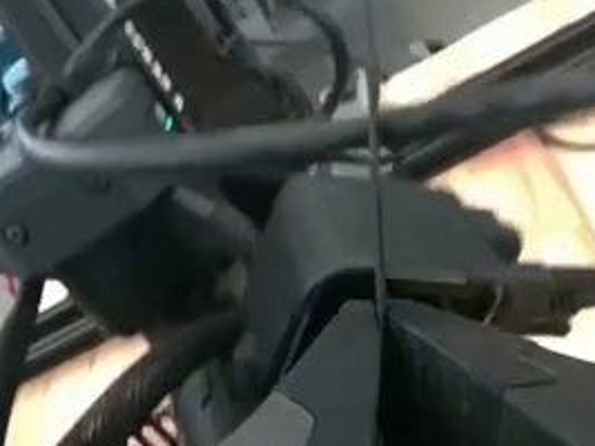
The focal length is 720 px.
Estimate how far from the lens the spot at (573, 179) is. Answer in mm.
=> 464mm.
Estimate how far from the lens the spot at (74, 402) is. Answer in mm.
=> 591mm.
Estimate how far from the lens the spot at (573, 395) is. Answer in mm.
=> 61mm.
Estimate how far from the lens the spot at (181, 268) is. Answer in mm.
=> 215mm.
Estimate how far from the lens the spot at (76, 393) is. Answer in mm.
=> 600mm.
